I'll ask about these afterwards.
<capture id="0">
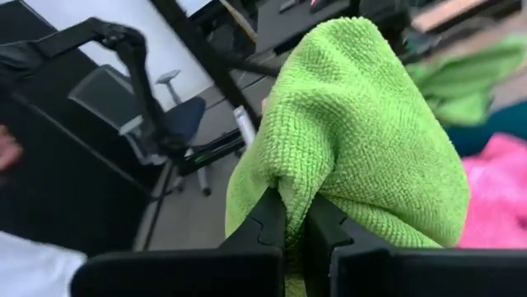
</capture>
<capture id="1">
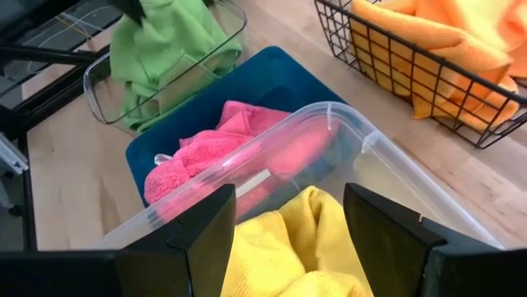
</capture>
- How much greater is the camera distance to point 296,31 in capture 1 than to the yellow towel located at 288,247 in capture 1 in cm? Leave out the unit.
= 25.3
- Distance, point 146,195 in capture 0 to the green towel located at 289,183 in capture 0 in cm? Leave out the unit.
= 267.1
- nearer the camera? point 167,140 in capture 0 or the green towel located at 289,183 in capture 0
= green towel located at 289,183 in capture 0
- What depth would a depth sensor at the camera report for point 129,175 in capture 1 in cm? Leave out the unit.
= 42.5
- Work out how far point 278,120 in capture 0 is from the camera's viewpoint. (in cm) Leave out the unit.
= 9.5
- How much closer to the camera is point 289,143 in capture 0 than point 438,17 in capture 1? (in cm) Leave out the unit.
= 21.0
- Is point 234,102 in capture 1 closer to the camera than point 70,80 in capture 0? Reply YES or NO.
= YES
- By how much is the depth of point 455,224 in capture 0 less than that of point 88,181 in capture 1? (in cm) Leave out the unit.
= 32.9
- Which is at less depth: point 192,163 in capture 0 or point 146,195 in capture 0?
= point 192,163 in capture 0
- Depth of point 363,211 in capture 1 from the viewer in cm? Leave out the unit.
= 8.8
